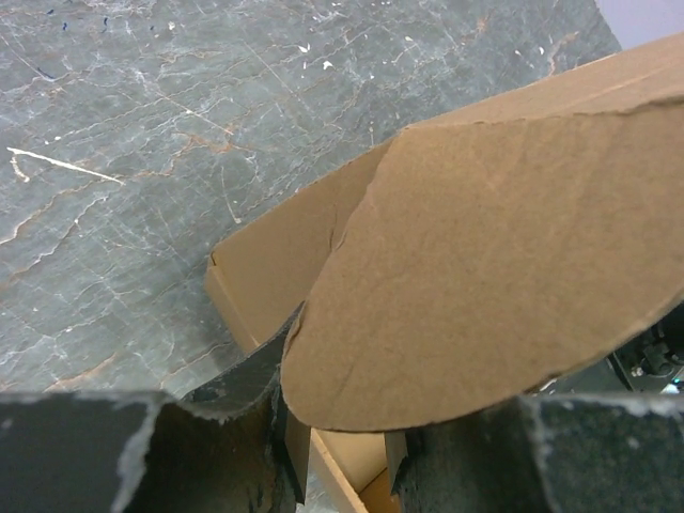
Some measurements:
Operator: Moving forward 3in along where it's aimed, does the hand stay short of the box at (264, 267)?
1: Yes 2: No
Robot: 2
Operator: Must the end effector translate rightward to align with the cardboard at (509, 246)?
1: Yes 2: No
Robot: 1
Operator: Verify: TCP axis passes within 0.9in of the box at (264, 267).
1: Yes 2: No
Robot: 2
